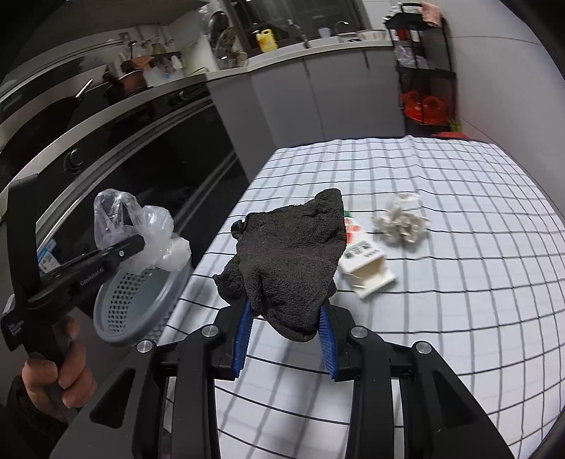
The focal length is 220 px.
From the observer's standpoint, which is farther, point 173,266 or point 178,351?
point 173,266

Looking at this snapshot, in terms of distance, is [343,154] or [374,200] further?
[343,154]

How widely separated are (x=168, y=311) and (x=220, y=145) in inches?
30.45

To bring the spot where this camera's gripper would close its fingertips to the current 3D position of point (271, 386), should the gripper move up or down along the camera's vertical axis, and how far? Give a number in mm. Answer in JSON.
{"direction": "down", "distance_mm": 106}

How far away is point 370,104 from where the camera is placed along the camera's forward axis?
102.8 centimetres

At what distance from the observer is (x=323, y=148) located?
523 millimetres

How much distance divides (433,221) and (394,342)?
0.185 metres

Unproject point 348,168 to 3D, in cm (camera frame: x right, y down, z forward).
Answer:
(13.4, -15.0, 42.1)

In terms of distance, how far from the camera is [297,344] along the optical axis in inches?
8.11

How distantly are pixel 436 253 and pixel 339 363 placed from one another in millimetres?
235

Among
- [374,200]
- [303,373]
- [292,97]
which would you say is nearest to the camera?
[303,373]

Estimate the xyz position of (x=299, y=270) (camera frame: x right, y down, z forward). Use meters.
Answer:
(0.008, 0.015, 0.108)

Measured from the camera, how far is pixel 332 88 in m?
1.024

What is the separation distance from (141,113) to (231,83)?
0.636 meters

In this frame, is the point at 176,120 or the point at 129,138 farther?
the point at 176,120

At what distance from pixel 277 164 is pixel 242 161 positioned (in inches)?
21.93

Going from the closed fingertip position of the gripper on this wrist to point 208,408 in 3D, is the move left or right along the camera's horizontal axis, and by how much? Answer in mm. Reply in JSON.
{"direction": "left", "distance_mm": 21}

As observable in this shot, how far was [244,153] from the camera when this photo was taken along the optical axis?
3.408 feet

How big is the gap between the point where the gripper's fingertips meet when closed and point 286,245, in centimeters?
3.4

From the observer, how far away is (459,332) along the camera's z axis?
0.149 meters

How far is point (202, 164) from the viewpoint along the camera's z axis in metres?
0.744

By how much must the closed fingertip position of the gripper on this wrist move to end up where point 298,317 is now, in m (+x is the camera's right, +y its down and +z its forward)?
(0.006, 0.001, -0.028)

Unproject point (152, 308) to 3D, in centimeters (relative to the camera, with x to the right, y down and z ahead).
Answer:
(-19.5, 10.1, 26.9)

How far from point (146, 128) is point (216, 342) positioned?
67.4 centimetres

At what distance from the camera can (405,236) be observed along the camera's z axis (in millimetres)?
234

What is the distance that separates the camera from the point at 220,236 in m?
0.381

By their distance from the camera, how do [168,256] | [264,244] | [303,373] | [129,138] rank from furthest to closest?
1. [129,138]
2. [168,256]
3. [303,373]
4. [264,244]
